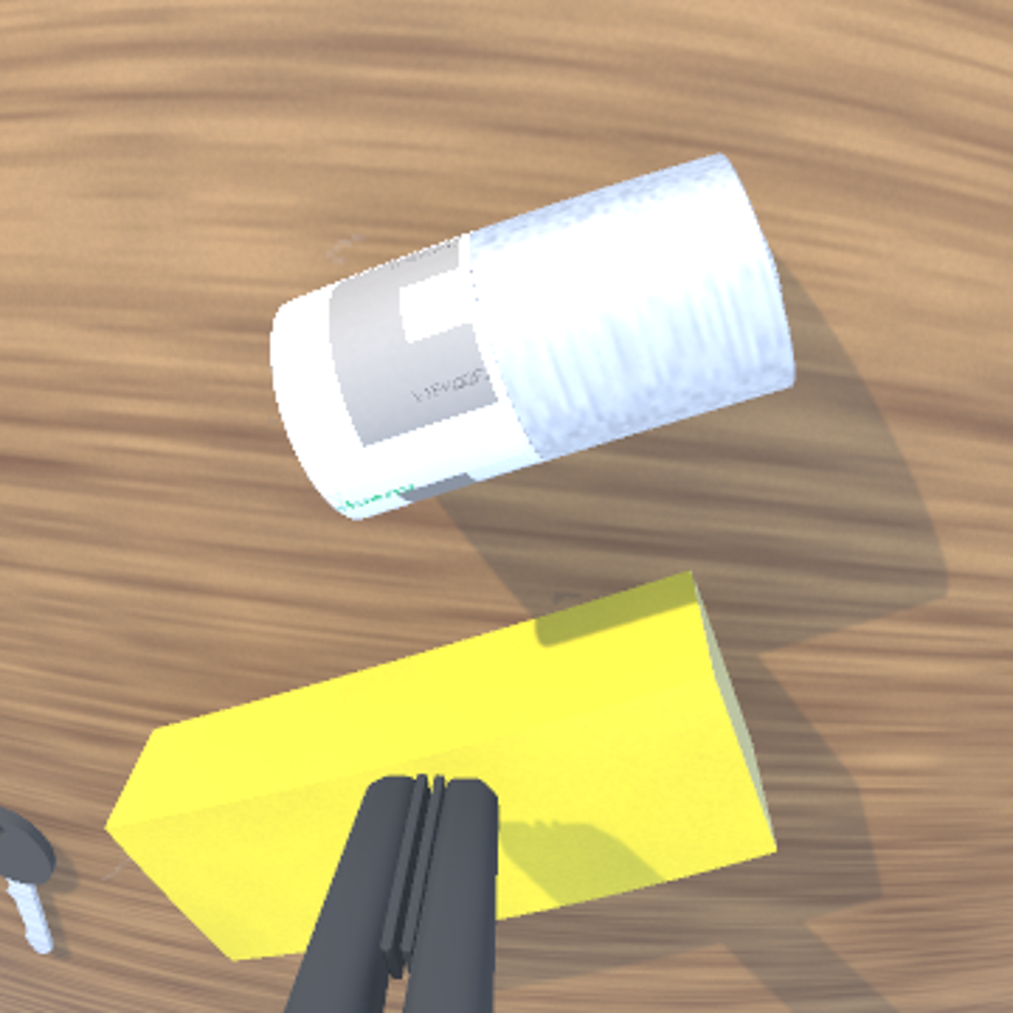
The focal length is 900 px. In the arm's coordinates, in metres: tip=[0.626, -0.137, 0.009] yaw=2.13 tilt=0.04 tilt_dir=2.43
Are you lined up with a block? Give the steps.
Block: pixel (505, 707)
Going straight down, the gripper lands at: (460, 629)
Offset right in the image ≈ 0.008 m
Offset up in the image ≈ 0.001 m
Image right, in the arm's axes = (cos(yaw), sin(yaw)) = (cos(2.13), sin(2.13)) = (-0.531, 0.848)
Image up, in the arm's axes = (-sin(yaw), cos(yaw)) = (-0.848, -0.531)
Move = offset right × image right + offset up × image up = 0.008 × (-0.531, 0.848) + 0.001 × (-0.848, -0.531) = (-0.005, 0.006) m
Target = tip + move = (0.626, -0.137) + (-0.005, 0.006) = (0.621, -0.131) m
Distance to move = √((-0.005)² + 0.006²) = 0.008 m
Lined up (within 0.02 m)? 0.008 < 0.02, so yes
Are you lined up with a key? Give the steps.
Key: pixel (12, 859)
Going straight down, the gripper lands at: (460, 629)
Offset right in the image ≈ -0.105 m
Offset up in the image ≈ -0.060 m
Image right, in the arm's axes = (cos(yaw), sin(yaw)) = (cos(2.13), sin(2.13)) = (-0.531, 0.848)
Image up, in the arm's axes = (-sin(yaw), cos(yaw)) = (-0.848, -0.531)
Move = offset right × image right + offset up × image up = -0.105 × (-0.531, 0.848) + (-0.060) × (-0.848, -0.531) = (0.107, -0.057) m
Target = tip + move = (0.626, -0.137) + (0.107, -0.057) = (0.733, -0.194) m
Distance to move = √(0.107² + (-0.057)²) = 0.121 m
Lined up (within 0.02 m)? 0.121 ≥ 0.02, so no
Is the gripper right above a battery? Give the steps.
Battery: pixel (533, 339)
Going straight down, the gripper lands at: (460, 629)
Offset right in the image ≈ 0.014 m
Offset up in the image ≈ 0.051 m
Image right, in the arm's axes = (cos(yaw), sin(yaw)) = (cos(2.13), sin(2.13)) = (-0.531, 0.848)
Image up, in the arm's axes = (-sin(yaw), cos(yaw)) = (-0.848, -0.531)
Move = offset right × image right + offset up × image up = 0.014 × (-0.531, 0.848) + 0.051 × (-0.848, -0.531) = (-0.051, -0.015) m
Target = tip + move = (0.626, -0.137) + (-0.051, -0.015) = (0.575, -0.152) m
Distance to move = √((-0.051)² + (-0.015)²) = 0.053 m
Lined up (within 0.02 m)? 0.053 ≥ 0.02, so no
